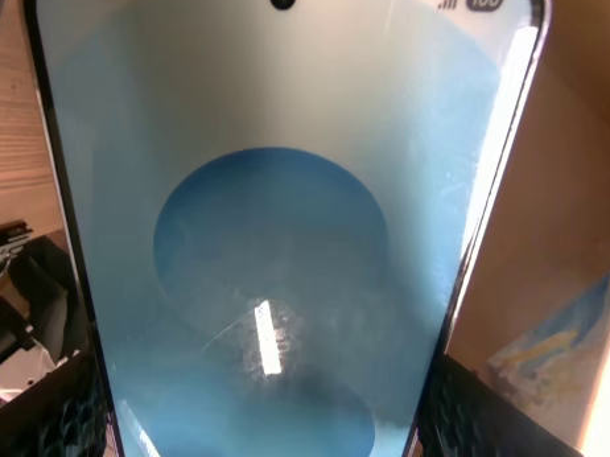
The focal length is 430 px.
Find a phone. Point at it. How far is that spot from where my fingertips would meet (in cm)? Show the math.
Where the fingertips would meet: at (260, 372), depth ≈ 9.5 cm
Phone: at (283, 115), depth ≈ 6.5 cm
Ahead = object depth - fingertip depth = 6.5 - 9.5 = -3.0 cm
Right of the fingertips ≈ 0.4 cm
Down from the fingertips ≈ -5.0 cm
Distance = sqrt(ahead^2 + right^2 + down^2) = sqrt((-3.0)^2 + 0.4^2 + (-5.0)^2) = 5.8 cm
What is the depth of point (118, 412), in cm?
9.5
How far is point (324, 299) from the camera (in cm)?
8.0
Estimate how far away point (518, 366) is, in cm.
269.8
